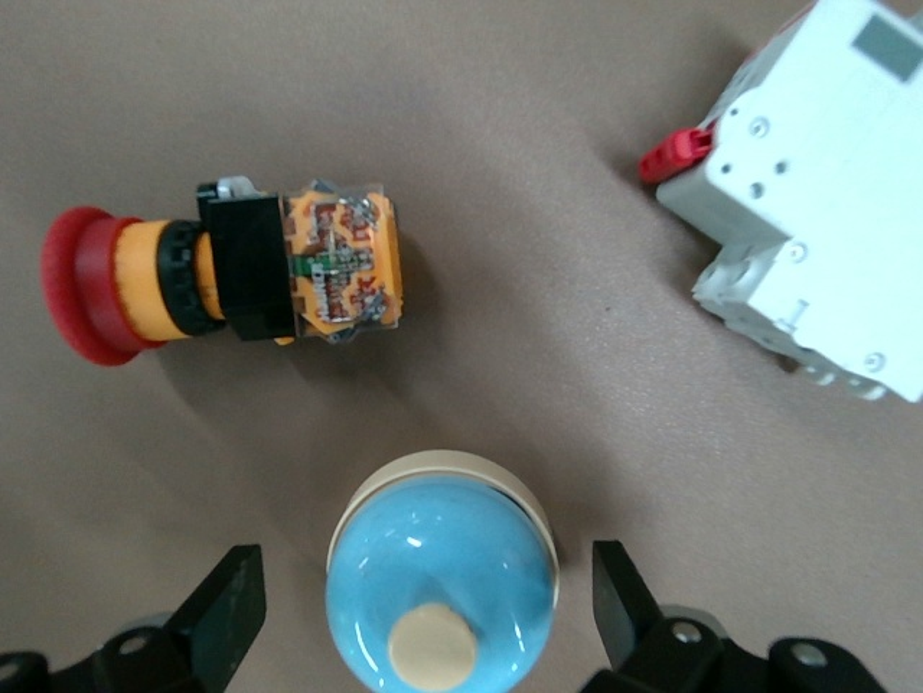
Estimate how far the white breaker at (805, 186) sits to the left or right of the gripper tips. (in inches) right 3.1 inches
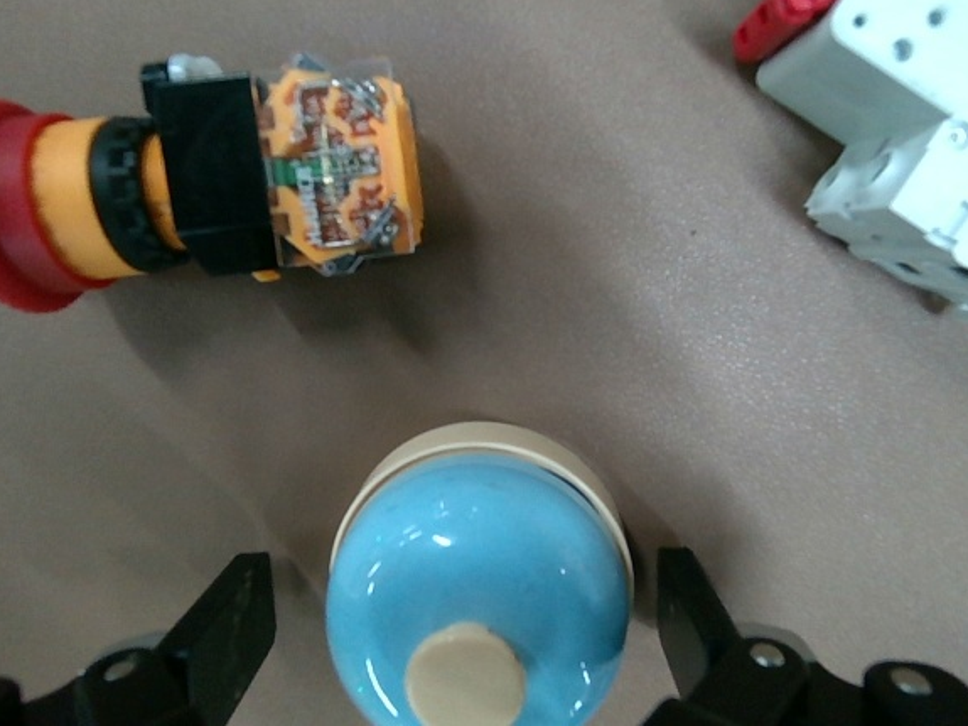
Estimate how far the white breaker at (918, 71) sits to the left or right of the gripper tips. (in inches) right 2.8 inches
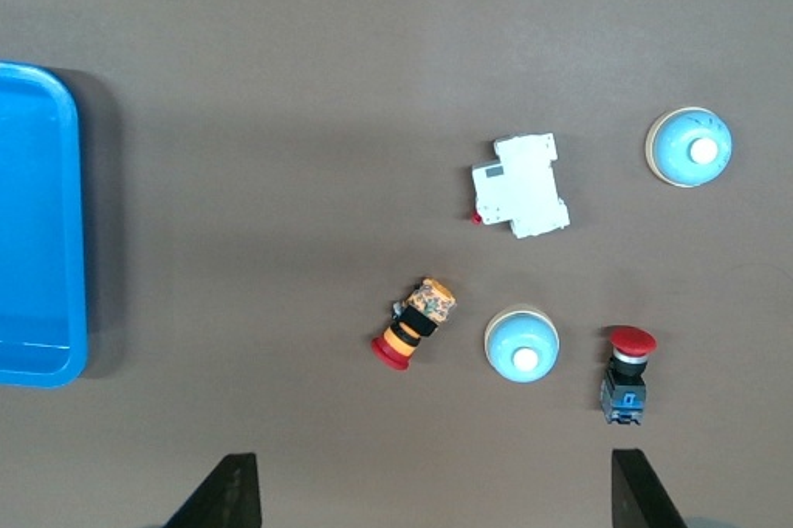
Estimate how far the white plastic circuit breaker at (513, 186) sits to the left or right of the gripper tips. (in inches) right 1.7 inches
